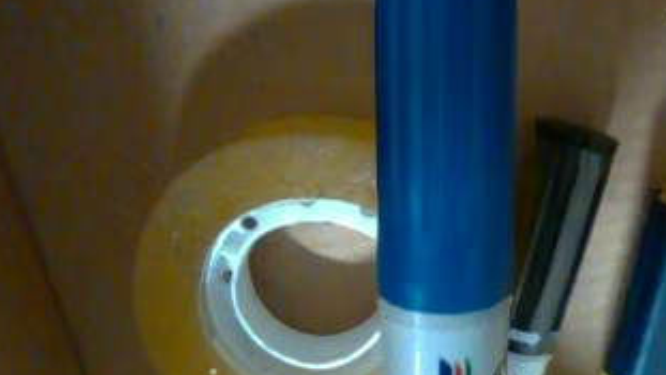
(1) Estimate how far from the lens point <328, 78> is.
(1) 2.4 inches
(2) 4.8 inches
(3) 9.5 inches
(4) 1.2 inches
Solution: 2
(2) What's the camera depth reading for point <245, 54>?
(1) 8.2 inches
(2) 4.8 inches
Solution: 2
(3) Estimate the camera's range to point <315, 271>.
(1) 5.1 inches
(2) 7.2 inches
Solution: 1
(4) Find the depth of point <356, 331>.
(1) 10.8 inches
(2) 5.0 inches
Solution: 2
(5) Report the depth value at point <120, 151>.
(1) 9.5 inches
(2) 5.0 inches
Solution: 2
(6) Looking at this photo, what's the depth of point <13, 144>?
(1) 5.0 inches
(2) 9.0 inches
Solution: 1
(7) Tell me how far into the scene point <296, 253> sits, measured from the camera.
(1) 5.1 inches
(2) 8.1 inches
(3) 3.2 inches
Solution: 1
